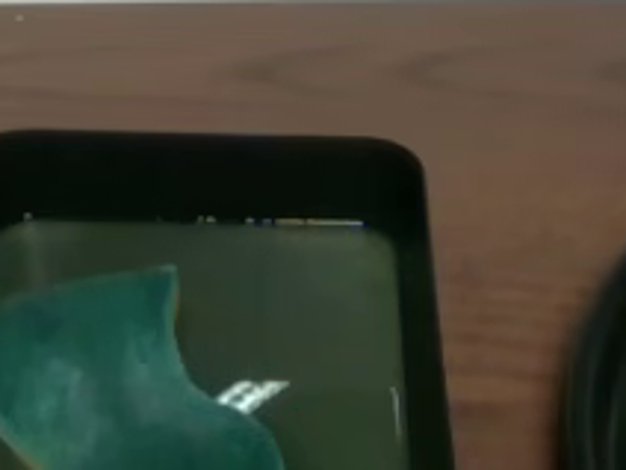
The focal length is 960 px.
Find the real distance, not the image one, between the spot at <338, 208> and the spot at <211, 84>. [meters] 0.144 m.
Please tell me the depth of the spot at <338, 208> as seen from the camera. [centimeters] 39.8 cm.
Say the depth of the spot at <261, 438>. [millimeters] 276 mm.
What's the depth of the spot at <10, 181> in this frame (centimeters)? 39.6 cm.
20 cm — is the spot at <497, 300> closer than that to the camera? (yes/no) No.
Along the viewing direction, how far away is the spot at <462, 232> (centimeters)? 40.2 cm.
